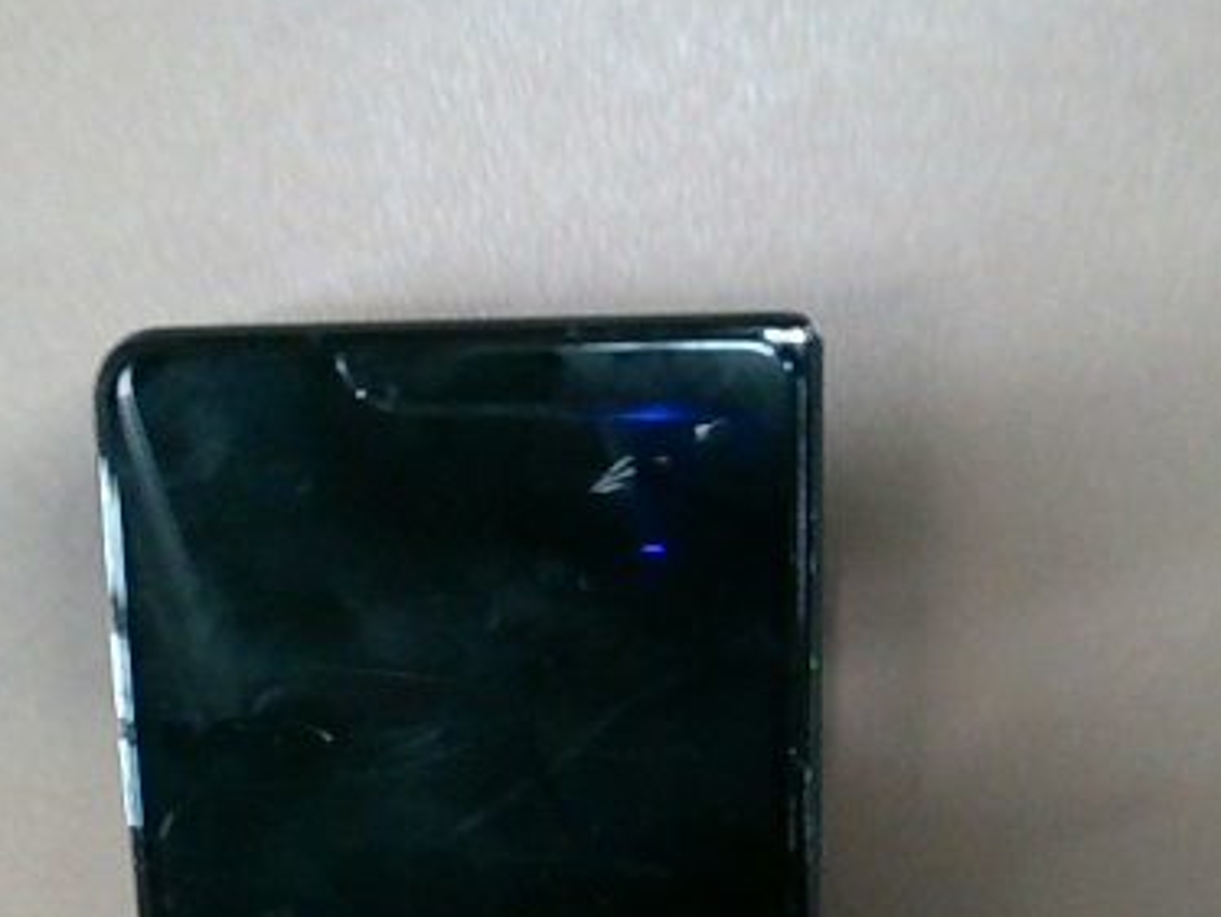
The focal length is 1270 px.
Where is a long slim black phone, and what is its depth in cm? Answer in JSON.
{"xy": [465, 589], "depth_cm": 12.1}
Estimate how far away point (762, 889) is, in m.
0.125
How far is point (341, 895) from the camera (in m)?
0.127
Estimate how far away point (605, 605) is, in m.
0.121
